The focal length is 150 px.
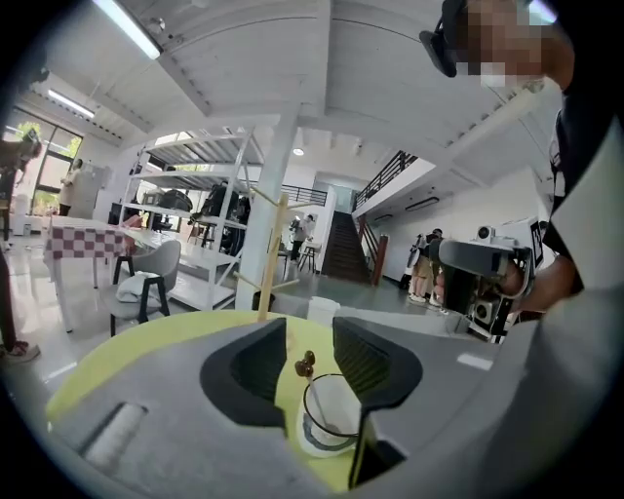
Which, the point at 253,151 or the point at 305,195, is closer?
the point at 253,151

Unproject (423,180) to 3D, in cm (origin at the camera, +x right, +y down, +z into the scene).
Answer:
(242.5, -146.6, 254.1)

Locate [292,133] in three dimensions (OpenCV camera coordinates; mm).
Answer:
(-240, -1524, 1635)

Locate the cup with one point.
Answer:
[327, 422]

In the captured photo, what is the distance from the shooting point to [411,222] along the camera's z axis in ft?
14.376

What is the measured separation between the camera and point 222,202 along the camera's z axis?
1.160 meters

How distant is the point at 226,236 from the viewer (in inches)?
140.59

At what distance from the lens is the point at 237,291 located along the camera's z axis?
1543 millimetres

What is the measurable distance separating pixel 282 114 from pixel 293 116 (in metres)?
0.174

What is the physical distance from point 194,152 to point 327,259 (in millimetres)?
3514

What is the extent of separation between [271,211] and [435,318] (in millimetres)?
2992

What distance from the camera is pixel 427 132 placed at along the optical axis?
1.500 meters

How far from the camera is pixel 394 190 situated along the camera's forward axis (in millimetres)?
3522

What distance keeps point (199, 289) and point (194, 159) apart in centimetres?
186.7

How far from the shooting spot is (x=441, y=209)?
3130 millimetres

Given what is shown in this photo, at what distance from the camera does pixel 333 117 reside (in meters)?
1.664

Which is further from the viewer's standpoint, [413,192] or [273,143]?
[413,192]

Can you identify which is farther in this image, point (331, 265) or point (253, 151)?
point (331, 265)
